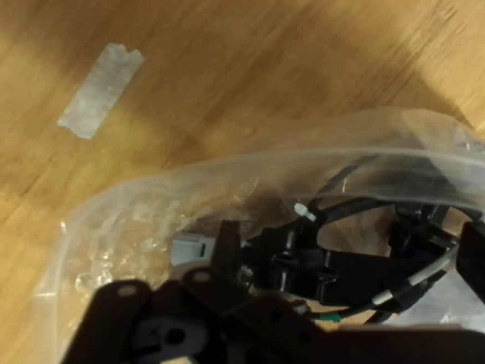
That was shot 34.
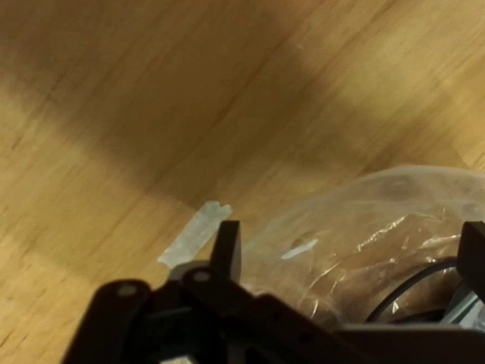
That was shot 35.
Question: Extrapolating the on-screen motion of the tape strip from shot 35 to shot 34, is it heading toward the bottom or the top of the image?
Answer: the top

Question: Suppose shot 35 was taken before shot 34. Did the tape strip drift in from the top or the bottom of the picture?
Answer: the bottom

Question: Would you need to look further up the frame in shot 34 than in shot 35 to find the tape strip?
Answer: yes

